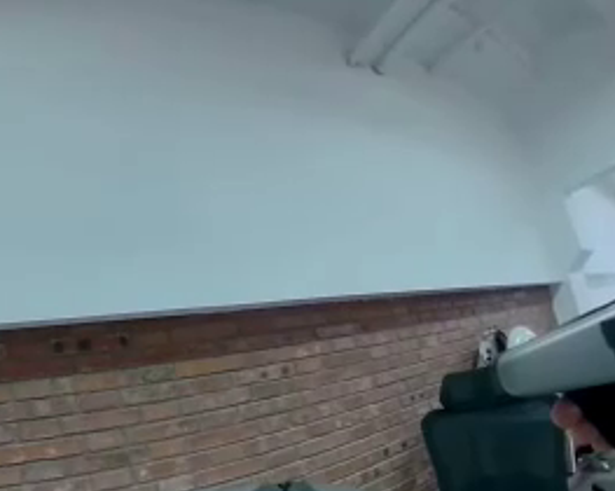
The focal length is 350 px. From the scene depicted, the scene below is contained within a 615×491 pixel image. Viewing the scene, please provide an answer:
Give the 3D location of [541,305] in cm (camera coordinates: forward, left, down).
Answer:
(245.6, -181.9, 39.4)

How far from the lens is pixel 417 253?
5.159ft

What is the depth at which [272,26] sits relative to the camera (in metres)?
1.726

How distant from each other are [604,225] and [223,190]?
13.487 ft

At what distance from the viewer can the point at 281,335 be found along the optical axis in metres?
1.202

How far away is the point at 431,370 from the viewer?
5.012ft

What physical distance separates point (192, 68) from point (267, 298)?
951 millimetres

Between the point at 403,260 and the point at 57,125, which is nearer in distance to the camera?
the point at 57,125

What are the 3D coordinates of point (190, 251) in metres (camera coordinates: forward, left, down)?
(1.011, 0.344, 0.011)

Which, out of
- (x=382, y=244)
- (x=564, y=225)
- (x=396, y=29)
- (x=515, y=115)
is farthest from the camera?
(x=515, y=115)

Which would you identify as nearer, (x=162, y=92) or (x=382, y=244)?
(x=162, y=92)

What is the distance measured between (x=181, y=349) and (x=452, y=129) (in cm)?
220.3

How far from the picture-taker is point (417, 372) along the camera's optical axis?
4.846 ft

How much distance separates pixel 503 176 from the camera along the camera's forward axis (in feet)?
8.385

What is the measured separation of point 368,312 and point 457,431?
593mm

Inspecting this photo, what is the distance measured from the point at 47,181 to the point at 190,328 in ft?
2.004

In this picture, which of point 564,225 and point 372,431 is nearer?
point 372,431

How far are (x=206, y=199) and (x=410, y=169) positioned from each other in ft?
3.701

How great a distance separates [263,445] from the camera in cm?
99.8

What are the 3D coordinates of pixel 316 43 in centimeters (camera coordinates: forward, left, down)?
(186.6, -5.9, -110.7)

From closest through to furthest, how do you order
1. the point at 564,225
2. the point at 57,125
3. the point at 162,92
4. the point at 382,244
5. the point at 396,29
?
the point at 57,125 < the point at 162,92 < the point at 382,244 < the point at 396,29 < the point at 564,225

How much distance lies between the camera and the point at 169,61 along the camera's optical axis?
50.16 inches

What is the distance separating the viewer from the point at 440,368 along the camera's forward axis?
61.65 inches
